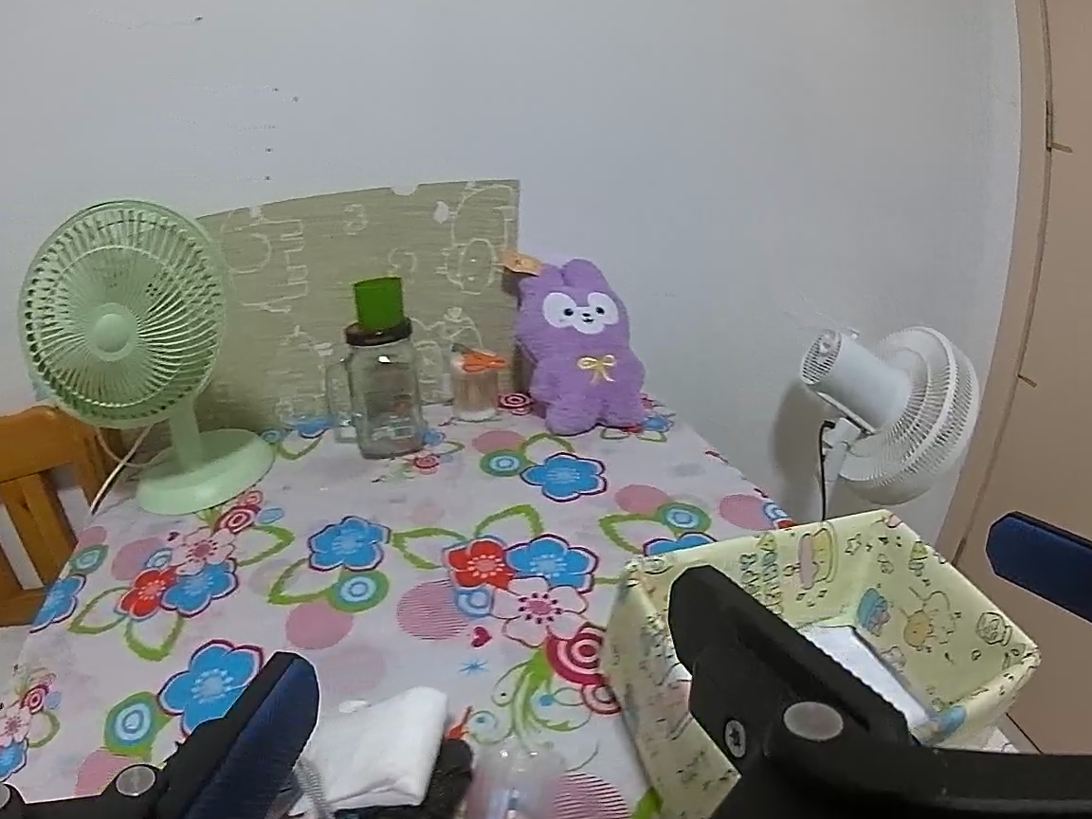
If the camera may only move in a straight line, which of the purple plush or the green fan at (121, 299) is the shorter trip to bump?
the green fan

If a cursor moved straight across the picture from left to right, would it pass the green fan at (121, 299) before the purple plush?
yes

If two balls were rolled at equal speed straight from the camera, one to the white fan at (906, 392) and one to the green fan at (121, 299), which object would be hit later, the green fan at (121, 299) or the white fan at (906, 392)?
the white fan

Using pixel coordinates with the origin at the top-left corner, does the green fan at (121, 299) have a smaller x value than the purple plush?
yes

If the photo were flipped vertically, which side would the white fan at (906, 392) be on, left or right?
right

